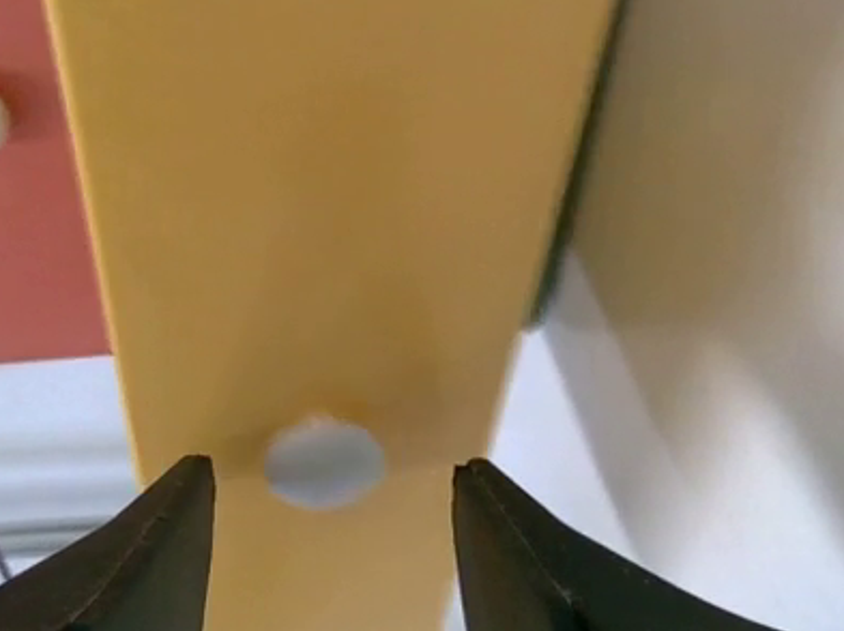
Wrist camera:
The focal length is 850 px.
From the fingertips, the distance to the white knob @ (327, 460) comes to 6 millimetres.
